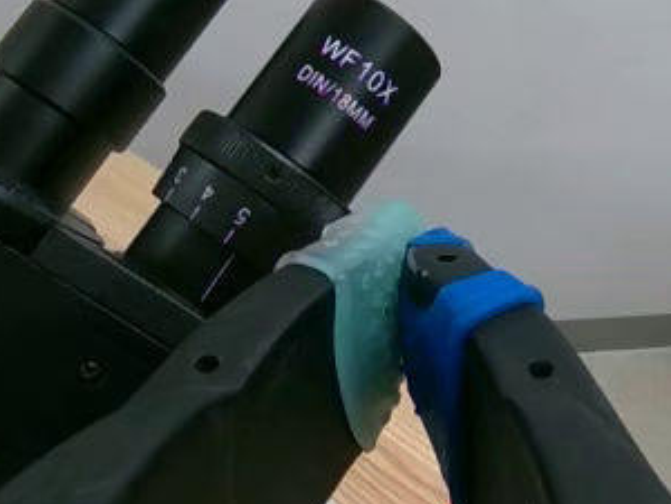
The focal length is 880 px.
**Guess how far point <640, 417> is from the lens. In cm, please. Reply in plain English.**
About 144.3cm from the camera.

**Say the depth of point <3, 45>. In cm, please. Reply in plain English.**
18.7cm, roughly.

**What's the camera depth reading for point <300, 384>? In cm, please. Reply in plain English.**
10.1cm.

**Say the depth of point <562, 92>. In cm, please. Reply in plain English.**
Somewhere near 110.8cm.

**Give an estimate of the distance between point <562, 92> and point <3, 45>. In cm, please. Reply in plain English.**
About 100.2cm apart.

